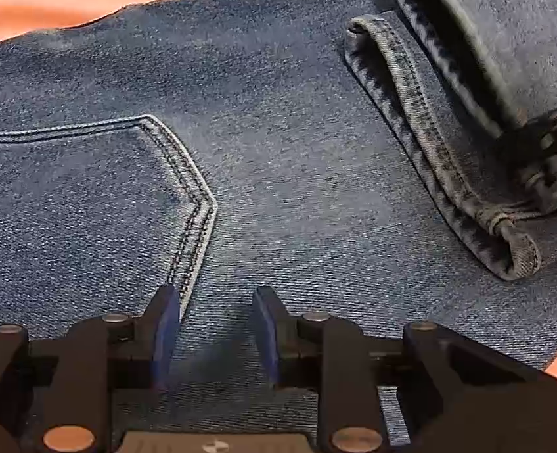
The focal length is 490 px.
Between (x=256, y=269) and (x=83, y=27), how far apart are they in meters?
0.17

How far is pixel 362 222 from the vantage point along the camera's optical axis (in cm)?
21.4

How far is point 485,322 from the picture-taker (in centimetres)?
20.3

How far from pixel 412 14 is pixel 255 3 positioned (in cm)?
9.0

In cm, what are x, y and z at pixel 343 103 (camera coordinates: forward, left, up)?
(24.2, -3.4, 6.3)

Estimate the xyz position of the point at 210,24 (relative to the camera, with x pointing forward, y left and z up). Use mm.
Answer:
(249, 36, 112)

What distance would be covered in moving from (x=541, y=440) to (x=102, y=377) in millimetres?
73

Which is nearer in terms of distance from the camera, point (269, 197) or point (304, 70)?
point (269, 197)

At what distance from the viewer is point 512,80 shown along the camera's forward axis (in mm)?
227

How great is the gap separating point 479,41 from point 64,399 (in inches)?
9.78

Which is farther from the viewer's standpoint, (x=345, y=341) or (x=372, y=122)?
(x=372, y=122)

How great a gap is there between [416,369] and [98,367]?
0.06 metres

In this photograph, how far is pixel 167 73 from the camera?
0.24 m

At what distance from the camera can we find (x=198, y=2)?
0.25 meters

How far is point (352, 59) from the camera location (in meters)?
0.25

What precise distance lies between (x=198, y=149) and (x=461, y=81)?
0.465 ft

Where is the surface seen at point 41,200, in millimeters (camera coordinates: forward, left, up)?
(189, 101, 10)

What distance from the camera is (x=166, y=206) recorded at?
0.20 metres

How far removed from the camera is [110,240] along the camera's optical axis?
0.609 feet

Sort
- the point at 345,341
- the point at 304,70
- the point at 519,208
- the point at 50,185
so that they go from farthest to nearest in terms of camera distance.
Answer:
the point at 304,70, the point at 519,208, the point at 50,185, the point at 345,341

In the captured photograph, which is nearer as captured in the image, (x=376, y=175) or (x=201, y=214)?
(x=201, y=214)

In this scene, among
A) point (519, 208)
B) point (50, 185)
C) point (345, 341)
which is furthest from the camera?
point (519, 208)

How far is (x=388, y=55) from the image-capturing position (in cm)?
24.0
